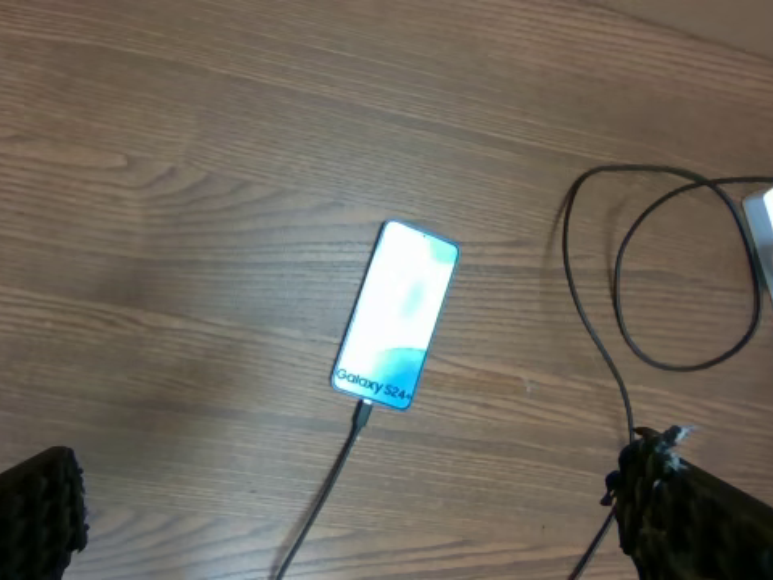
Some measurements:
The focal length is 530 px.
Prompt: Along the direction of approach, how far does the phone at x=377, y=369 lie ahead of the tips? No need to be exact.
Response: about 12 inches

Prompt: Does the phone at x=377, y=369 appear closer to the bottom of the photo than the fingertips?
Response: no

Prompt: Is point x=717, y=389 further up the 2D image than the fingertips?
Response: yes

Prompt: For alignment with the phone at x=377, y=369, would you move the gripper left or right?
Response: right

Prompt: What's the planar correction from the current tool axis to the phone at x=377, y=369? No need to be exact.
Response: 1 inch to the right, 8 inches down

